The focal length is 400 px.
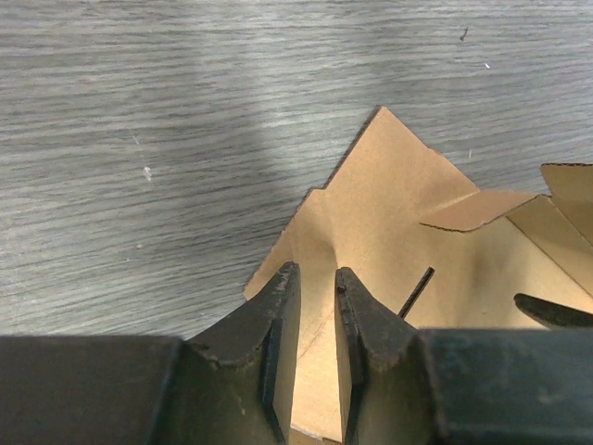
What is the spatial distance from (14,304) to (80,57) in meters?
0.075

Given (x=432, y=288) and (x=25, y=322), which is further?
(x=432, y=288)

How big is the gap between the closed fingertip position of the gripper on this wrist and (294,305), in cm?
2.9

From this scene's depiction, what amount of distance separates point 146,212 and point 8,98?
4.6 centimetres

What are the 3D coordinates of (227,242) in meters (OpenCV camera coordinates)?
(-0.024, 0.007, 0.141)

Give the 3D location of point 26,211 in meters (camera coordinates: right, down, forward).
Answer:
(-0.077, -0.003, 0.119)

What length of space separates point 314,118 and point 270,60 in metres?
0.024

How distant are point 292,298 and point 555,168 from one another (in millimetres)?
105

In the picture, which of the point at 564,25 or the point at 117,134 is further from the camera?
the point at 564,25

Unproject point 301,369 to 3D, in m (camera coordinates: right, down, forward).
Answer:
(0.002, 0.061, 0.165)

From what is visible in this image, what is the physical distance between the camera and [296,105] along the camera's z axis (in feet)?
0.448

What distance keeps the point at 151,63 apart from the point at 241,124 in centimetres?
3.1

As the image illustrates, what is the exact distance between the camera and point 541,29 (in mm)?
163

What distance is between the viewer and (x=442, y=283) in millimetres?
180

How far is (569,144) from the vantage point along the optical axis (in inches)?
7.34

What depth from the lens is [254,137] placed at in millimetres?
135

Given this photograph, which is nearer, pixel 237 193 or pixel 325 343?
pixel 237 193

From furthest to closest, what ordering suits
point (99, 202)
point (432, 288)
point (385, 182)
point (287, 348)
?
point (432, 288) → point (385, 182) → point (99, 202) → point (287, 348)

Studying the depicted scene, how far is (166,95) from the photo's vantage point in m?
0.123

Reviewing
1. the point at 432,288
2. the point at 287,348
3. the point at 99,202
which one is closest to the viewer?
the point at 287,348

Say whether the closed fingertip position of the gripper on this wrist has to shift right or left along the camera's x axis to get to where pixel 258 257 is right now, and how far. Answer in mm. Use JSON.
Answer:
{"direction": "left", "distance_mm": 21}

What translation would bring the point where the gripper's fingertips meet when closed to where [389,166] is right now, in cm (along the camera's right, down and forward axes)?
(3.0, -4.1, 0.6)

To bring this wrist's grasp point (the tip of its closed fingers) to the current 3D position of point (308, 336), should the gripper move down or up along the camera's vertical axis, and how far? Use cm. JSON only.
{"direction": "down", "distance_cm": 2.8}

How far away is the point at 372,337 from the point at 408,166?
0.319 ft

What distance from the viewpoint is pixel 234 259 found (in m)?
0.144

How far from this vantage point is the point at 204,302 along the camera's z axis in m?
0.145

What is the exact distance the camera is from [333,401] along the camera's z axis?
6.80 inches
